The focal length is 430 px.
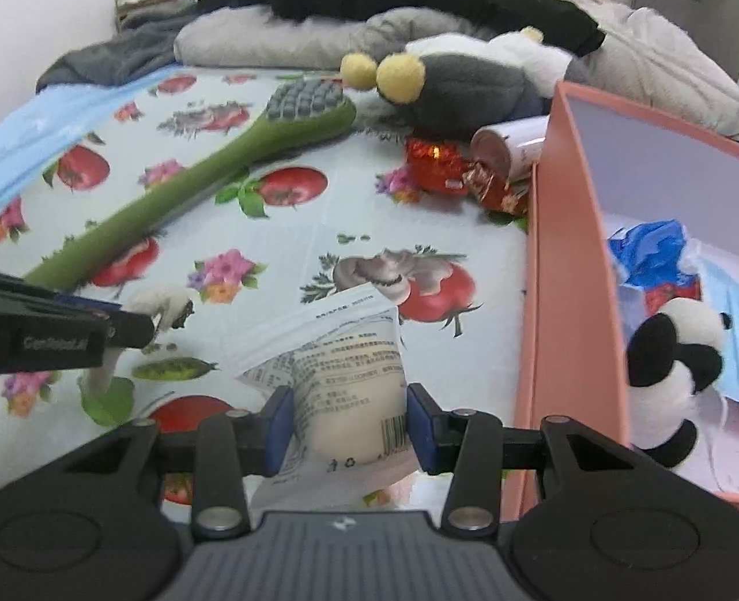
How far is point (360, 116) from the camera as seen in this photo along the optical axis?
496mm

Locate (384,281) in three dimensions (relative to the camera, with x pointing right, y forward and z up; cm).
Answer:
(1.1, 31.2, 1.4)

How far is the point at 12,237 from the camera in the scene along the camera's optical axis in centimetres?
29.0

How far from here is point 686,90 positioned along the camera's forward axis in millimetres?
566

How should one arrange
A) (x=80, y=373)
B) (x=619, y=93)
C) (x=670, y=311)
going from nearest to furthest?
(x=670, y=311) → (x=80, y=373) → (x=619, y=93)

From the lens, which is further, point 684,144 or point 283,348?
point 684,144

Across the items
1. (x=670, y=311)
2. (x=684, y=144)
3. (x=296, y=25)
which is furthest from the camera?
(x=296, y=25)

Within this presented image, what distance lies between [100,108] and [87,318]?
0.613m

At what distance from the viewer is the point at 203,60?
2.045ft

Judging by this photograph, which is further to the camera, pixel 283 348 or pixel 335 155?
pixel 335 155

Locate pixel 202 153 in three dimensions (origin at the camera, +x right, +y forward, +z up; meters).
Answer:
(-0.185, 0.433, 0.165)

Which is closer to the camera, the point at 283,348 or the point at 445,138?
the point at 283,348

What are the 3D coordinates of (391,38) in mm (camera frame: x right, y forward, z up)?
(38, 565, 397)

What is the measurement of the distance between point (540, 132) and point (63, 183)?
1.630ft

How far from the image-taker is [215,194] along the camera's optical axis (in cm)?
38.3

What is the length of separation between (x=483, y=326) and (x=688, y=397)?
0.146m

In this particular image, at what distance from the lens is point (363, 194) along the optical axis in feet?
1.258

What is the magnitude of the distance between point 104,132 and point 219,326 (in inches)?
13.95

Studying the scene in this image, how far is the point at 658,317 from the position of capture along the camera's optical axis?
187mm

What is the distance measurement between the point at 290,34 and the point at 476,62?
1.295 ft

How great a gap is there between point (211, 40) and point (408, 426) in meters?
0.754

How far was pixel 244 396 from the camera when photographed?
244 millimetres

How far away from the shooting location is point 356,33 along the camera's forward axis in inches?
23.01
